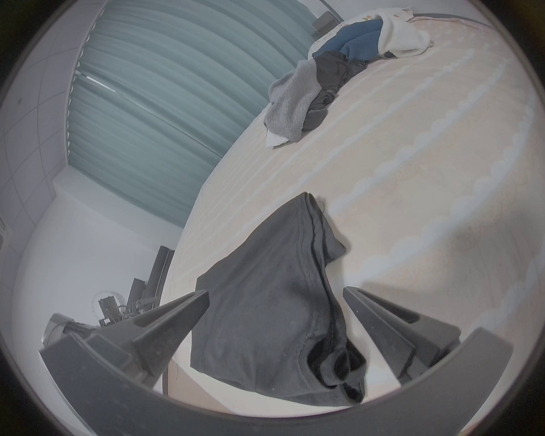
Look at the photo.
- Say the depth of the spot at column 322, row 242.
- about 0.4 ft
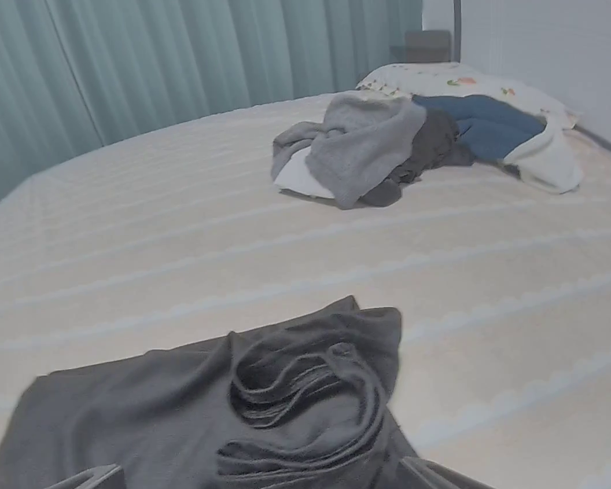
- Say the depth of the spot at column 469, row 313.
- about 0.8 ft
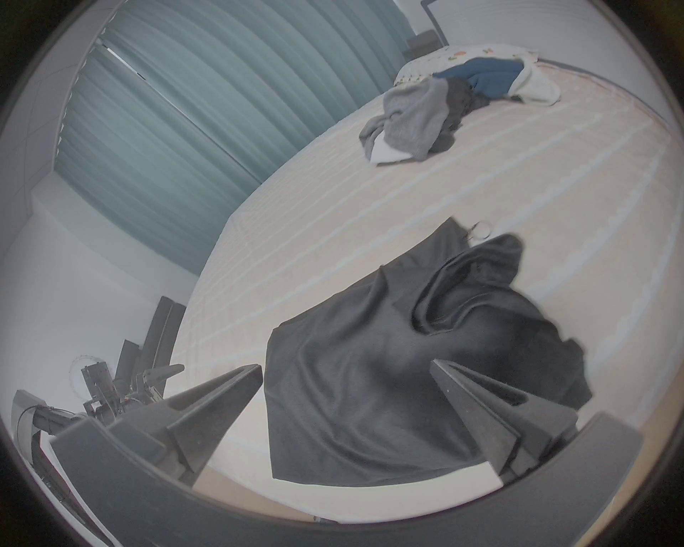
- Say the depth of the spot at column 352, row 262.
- about 0.8 ft
